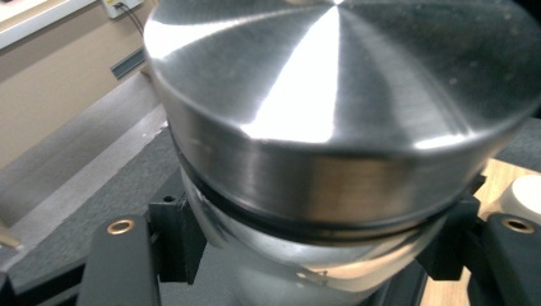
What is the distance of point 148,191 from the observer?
4.858ft

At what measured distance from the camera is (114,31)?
135.5 cm

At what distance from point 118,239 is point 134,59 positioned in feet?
5.487

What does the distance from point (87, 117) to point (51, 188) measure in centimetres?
49.4

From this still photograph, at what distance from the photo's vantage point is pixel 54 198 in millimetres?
1377

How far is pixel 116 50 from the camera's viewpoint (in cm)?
140.3

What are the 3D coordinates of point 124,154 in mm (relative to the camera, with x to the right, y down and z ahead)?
(-856, 9, 1613)

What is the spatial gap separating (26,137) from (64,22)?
1.746 ft

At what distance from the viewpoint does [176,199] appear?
0.079 meters

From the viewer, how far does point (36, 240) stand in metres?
1.360

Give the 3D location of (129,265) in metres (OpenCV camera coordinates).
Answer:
(-0.031, 0.025, 0.061)

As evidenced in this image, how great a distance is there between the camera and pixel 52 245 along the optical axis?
134.3 cm

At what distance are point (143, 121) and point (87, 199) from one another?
0.529m

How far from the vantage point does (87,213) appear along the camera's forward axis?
4.712 ft

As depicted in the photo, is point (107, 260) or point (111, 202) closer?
point (107, 260)

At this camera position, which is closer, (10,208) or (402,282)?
(402,282)
